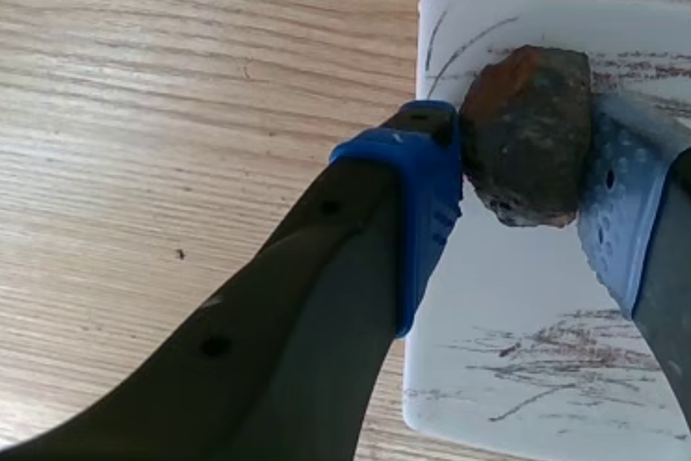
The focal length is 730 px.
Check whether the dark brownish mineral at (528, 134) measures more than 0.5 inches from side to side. yes
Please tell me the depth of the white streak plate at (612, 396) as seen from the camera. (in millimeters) Around 143 millimeters.
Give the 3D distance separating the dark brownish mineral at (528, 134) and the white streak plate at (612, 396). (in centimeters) My estimate is 5.7 centimeters.
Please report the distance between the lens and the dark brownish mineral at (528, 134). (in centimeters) The depth is 12.6 centimeters.
